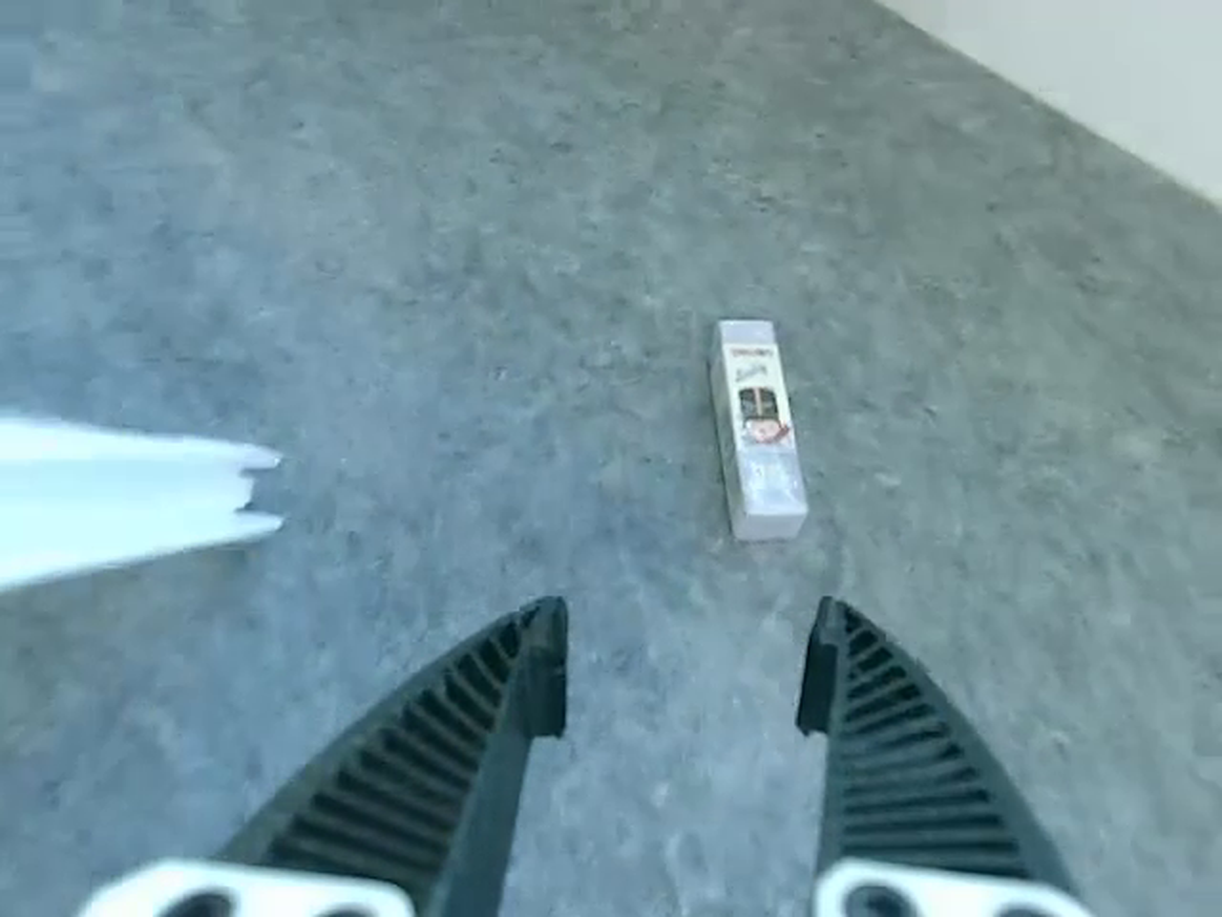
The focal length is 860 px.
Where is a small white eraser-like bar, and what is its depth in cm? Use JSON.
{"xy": [758, 455], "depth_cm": 22.2}
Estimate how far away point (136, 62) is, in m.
0.303
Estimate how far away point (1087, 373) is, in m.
0.262
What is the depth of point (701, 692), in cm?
20.1
